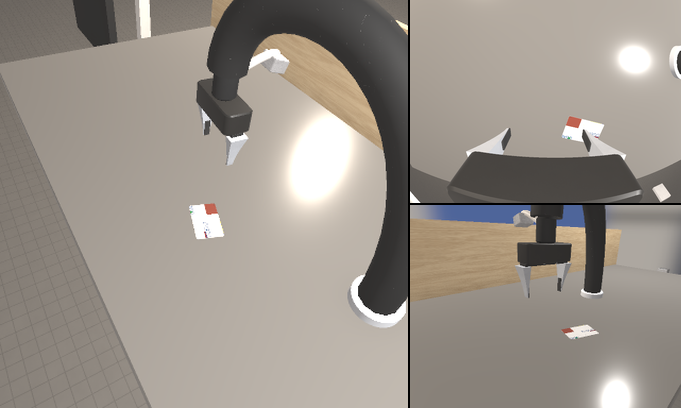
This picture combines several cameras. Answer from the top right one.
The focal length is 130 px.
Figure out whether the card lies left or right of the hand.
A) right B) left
A
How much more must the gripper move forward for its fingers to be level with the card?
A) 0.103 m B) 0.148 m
A
